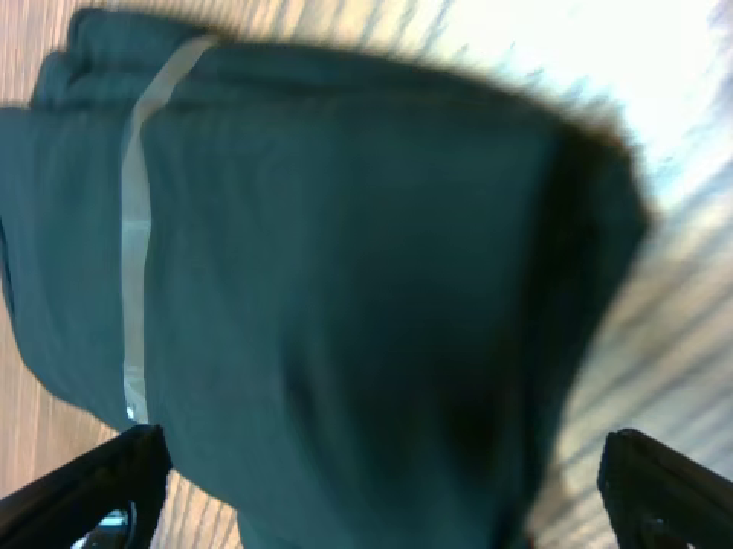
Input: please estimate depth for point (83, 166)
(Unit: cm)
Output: Approximately 16.2 centimeters.
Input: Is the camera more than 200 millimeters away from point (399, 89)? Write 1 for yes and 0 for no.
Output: 0
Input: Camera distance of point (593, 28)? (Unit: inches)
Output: I'd say 4.4 inches.
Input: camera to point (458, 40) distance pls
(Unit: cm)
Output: 12.9 centimeters.
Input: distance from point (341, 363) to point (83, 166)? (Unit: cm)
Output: Looks like 11.2 centimeters.
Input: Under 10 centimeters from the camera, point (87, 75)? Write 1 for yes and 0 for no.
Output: 0
